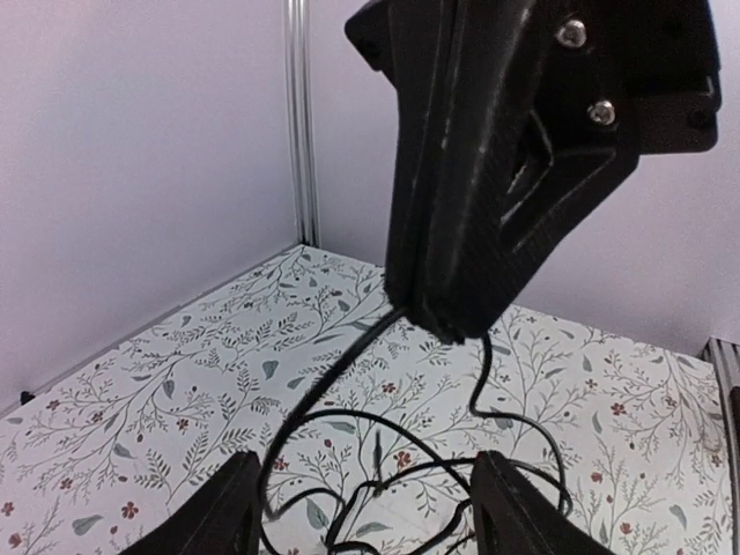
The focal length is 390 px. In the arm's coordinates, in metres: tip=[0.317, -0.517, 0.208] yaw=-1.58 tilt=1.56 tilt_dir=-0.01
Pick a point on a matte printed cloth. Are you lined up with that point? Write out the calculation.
Matte printed cloth: at (111, 450)
Going straight down, the gripper lands at: (367, 471)
Offset right in the image ≈ -0.247 m
Offset up in the image ≈ 0.132 m
Image right, in the arm's axes = (cos(yaw), sin(yaw)) = (cos(-1.58), sin(-1.58)) = (-0.009, -1.000)
Image up, in the arm's axes = (-sin(yaw), cos(yaw)) = (1.000, -0.009)
Move = offset right · image right + offset up · image up = -0.247 · (-0.009, -1.000) + 0.132 · (1.000, -0.009) = (0.134, 0.246) m
New position = tip + move = (0.317, -0.517) + (0.134, 0.246) = (0.451, -0.271) m
Length of the move = √(0.134² + 0.246²) = 0.280 m
Lined up (within 0.02 m)? 0.280 ≥ 0.02, so no
